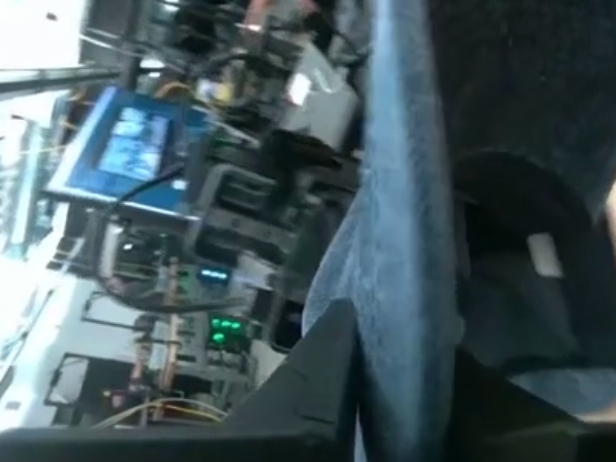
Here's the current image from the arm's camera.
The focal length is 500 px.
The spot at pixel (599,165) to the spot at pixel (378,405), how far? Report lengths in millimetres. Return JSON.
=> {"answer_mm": 141}
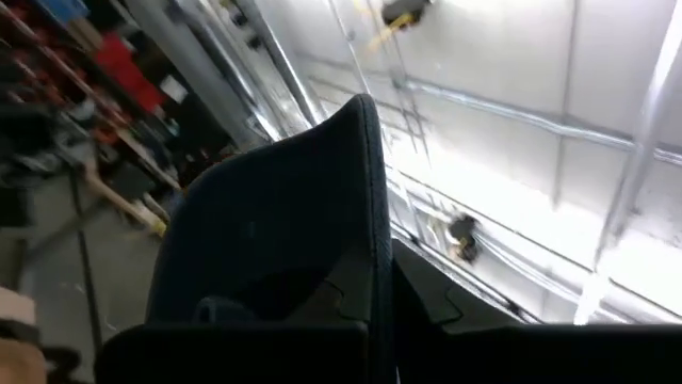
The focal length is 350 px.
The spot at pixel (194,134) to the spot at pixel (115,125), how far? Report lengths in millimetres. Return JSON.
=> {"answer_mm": 3386}
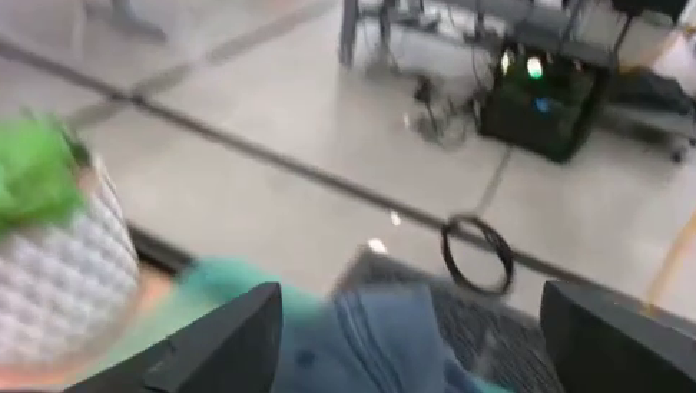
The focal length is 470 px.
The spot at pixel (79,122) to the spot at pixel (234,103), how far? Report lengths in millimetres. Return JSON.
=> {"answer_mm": 695}
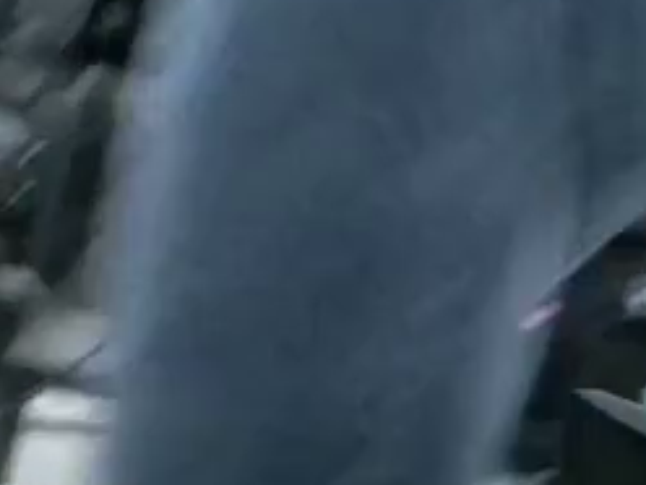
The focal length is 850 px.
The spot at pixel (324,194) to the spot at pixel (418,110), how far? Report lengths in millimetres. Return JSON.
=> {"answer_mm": 11}
